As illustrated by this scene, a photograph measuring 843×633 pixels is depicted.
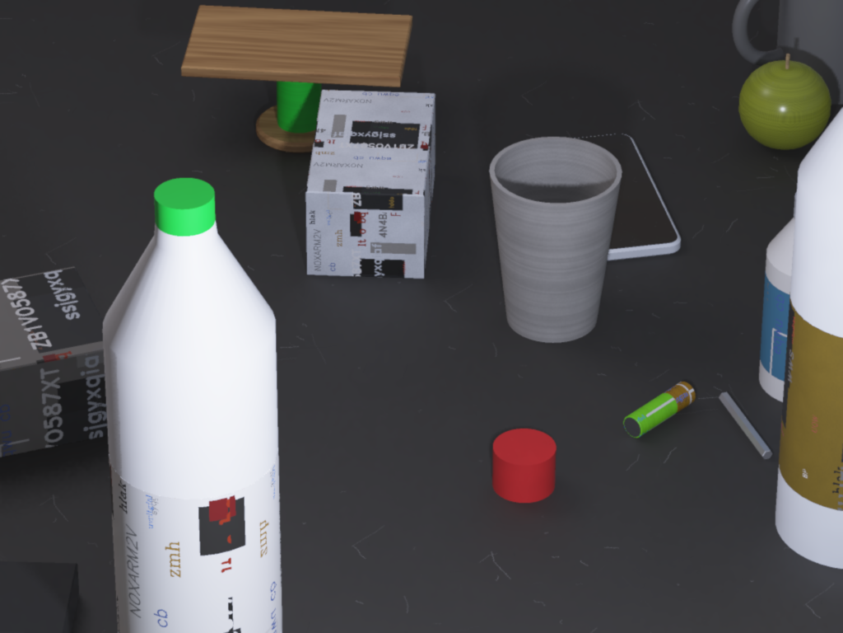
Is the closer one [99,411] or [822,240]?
[822,240]

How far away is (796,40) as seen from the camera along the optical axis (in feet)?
8.499

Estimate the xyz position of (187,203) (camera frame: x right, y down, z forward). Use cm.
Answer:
(-11.6, -5.6, 190.8)

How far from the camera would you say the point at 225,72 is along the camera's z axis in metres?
2.503

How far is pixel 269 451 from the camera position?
6.500 feet

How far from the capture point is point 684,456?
7.427ft

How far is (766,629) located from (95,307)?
451mm

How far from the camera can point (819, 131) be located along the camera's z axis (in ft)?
8.323

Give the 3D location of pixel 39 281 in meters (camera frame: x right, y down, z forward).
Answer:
(-0.229, -0.021, 2.306)

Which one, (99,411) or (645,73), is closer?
(99,411)

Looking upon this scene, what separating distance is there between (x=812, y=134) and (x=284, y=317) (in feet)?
1.283

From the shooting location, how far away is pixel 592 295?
2352 mm

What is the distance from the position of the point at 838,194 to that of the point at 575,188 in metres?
0.344

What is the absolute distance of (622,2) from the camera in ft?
8.928

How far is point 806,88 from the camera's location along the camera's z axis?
252.2cm

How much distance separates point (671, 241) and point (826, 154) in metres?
0.391

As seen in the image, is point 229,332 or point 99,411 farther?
point 99,411
